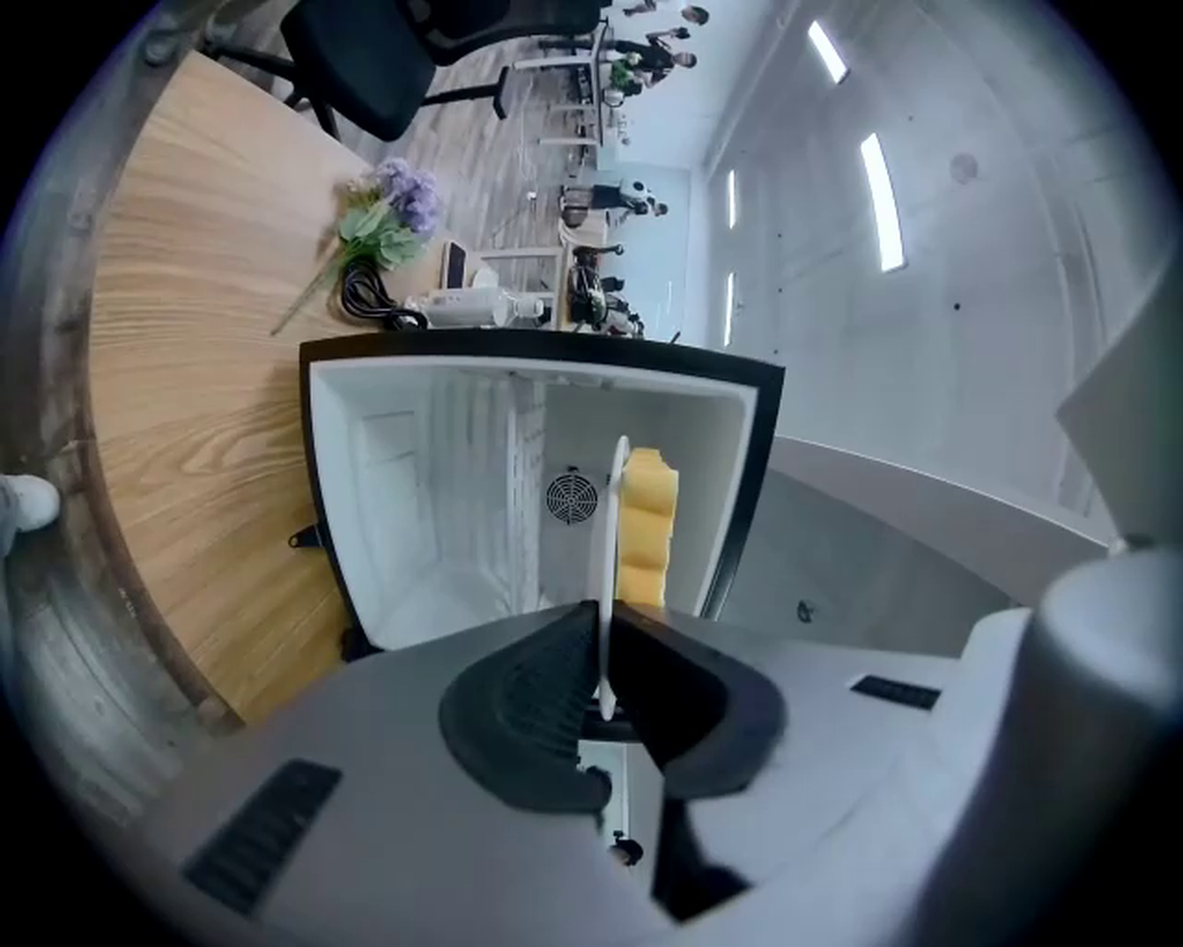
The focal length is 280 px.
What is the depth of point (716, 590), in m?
0.24
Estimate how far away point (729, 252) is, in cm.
367.5
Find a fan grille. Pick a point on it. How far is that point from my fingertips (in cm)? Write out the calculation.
Where the fingertips would meet: at (614, 598), depth ≈ 11.0 cm
Fan grille: at (573, 498), depth ≈ 41.8 cm
Forward = object depth − fingertip depth = 41.8 − 11.0 = 30.8 cm
Right of the fingertips ≈ -4.0 cm
Down from the fingertips ≈ -1.1 cm
Distance = √(forward² + right² + down²) = √(30.8² + (-4.0)² + (-1.1)²) = 31.1 cm
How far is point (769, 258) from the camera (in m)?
3.34
